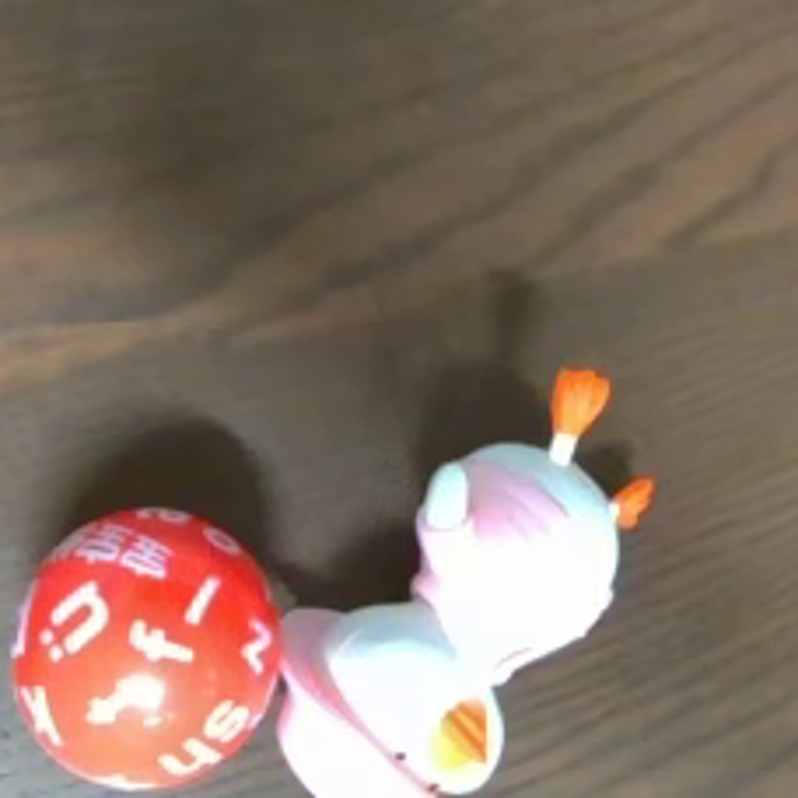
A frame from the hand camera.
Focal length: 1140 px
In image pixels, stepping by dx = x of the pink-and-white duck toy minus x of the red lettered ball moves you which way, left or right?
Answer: right
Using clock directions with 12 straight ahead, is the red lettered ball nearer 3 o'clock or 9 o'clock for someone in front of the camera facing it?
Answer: 3 o'clock
